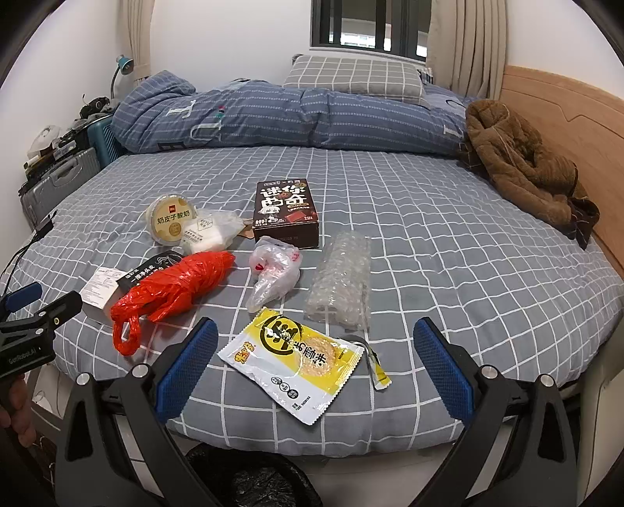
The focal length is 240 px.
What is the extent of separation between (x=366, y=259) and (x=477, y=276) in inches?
7.32

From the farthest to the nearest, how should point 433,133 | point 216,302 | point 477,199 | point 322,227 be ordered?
1. point 433,133
2. point 477,199
3. point 322,227
4. point 216,302

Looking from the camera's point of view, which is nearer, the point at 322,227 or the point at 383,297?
the point at 383,297

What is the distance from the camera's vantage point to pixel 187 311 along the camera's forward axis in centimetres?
24.4

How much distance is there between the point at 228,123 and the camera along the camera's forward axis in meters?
0.744

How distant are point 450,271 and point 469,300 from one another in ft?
0.208

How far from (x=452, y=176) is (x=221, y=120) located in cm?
84.4

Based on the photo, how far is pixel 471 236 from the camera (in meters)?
0.386

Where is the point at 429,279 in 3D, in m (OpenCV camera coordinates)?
(0.157, 0.036, 0.310)

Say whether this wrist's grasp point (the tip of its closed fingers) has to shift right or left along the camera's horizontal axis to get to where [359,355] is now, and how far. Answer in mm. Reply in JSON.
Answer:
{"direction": "right", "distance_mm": 37}

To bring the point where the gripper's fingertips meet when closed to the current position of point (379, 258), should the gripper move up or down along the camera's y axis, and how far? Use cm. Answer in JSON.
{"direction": "up", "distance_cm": 3.0}

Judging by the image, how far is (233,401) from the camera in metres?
0.182

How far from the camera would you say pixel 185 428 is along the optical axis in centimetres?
17.1

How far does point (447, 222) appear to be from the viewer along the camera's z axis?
42.2 centimetres

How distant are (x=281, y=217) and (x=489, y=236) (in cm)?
39.5

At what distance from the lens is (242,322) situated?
239 millimetres

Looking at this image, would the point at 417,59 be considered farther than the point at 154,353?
Yes

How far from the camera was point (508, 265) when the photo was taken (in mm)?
323

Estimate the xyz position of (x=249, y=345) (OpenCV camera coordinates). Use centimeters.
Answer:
(-6.5, 8.6, 21.0)

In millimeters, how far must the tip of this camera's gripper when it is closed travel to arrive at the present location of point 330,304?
113

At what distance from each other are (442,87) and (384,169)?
0.848 m

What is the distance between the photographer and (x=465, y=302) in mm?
276

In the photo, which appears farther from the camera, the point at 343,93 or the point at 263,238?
the point at 343,93

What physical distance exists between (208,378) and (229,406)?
0.110 feet

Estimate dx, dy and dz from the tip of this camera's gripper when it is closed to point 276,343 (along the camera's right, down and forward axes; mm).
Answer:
(-41, 50, 89)

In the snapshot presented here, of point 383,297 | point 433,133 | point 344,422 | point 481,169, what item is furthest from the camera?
point 433,133

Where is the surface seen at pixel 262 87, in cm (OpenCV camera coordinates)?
(-21.0, -63.3, 73.4)
